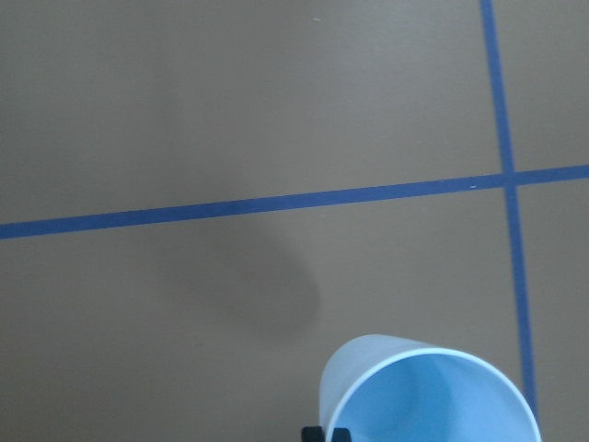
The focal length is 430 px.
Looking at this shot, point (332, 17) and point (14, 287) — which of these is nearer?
point (14, 287)

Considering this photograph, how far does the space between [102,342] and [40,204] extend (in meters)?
0.100

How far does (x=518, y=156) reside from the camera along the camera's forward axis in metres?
0.322

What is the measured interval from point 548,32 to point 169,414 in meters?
0.394

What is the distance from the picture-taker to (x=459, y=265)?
316 millimetres

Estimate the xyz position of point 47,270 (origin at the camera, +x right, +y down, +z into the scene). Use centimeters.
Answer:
(-16.2, 3.1, 28.0)

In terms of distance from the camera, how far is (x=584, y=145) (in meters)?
0.325

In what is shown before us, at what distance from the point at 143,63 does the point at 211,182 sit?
0.311ft

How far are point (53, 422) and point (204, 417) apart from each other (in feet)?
0.318

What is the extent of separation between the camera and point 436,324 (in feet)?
1.025

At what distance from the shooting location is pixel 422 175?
1.033 feet

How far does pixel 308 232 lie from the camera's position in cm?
30.7

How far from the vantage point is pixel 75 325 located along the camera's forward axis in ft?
0.921

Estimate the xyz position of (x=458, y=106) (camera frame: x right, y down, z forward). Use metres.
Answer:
(0.122, -0.087, 0.318)

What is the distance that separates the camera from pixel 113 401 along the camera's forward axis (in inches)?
11.32

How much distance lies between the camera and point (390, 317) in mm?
310

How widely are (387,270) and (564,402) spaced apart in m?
0.171

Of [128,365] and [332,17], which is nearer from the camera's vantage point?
[128,365]

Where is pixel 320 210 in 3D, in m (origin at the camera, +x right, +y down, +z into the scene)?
(0.019, -0.009, 0.307)

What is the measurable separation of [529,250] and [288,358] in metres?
0.199

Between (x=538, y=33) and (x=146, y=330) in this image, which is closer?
(x=146, y=330)
